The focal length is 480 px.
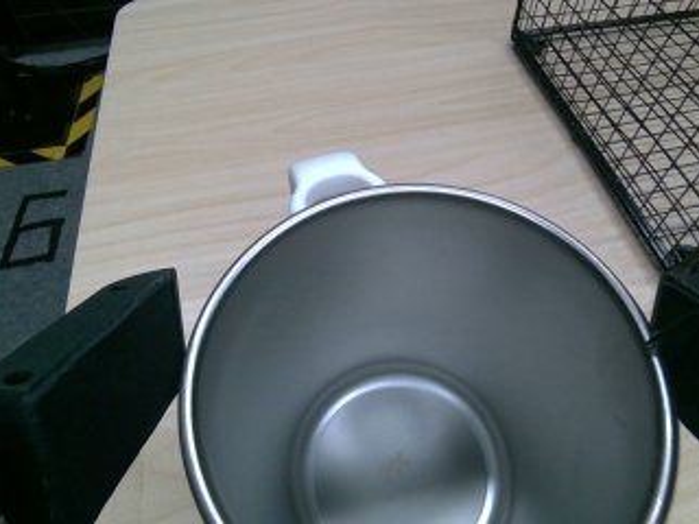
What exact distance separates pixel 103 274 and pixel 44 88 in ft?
4.320

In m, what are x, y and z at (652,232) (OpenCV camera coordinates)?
(0.141, -0.014, 0.212)

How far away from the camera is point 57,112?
1209 mm

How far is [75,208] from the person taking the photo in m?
1.046

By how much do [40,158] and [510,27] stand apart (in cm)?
115.2

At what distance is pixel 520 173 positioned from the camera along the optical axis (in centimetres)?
24.4

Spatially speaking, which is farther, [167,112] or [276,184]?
[167,112]

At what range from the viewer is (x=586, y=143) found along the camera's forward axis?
25.0cm

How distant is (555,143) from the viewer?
0.841 feet

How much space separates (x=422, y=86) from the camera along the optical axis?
0.290m

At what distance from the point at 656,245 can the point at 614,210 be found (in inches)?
1.07

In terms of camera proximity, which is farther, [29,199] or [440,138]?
[29,199]

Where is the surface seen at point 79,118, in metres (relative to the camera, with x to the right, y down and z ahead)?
(-0.673, -0.358, 1.216)

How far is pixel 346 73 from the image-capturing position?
0.989ft

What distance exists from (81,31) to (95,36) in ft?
0.114

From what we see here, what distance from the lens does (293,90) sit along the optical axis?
29.3 cm

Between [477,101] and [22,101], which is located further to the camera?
[22,101]

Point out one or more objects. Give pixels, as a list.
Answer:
- white handle (333, 173)
- basket (697, 108)
- steel mug (424, 402)
